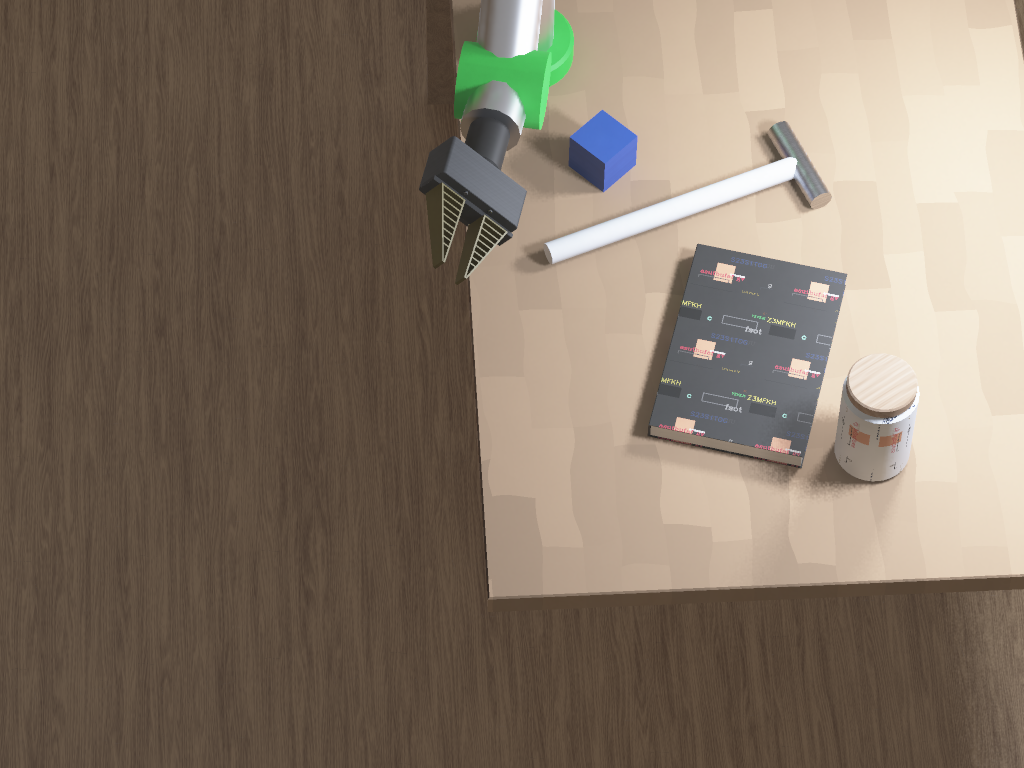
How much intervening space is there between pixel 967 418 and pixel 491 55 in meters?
0.651

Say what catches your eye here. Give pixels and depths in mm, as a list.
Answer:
- block (602, 150): 4578 mm
- jar (877, 417): 4301 mm

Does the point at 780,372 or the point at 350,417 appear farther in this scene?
the point at 350,417

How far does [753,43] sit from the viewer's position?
4.734 meters

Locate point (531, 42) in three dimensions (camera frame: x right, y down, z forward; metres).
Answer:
(0.021, -0.363, 4.361)

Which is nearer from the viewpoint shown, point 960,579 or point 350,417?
point 960,579

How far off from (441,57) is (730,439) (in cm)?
132.8

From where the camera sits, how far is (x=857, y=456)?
14.319ft

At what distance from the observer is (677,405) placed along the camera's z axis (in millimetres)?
4426

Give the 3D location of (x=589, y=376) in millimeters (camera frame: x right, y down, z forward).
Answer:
(84, -8, 4473)

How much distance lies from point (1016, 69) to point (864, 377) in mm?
579

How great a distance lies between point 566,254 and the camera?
454.3 cm

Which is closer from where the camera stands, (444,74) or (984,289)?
(984,289)

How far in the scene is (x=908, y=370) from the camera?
4.316m

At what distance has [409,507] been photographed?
17.402ft

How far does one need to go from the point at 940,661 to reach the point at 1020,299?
78.6cm

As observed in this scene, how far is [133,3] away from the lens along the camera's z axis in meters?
5.765

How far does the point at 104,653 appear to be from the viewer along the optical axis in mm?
5178
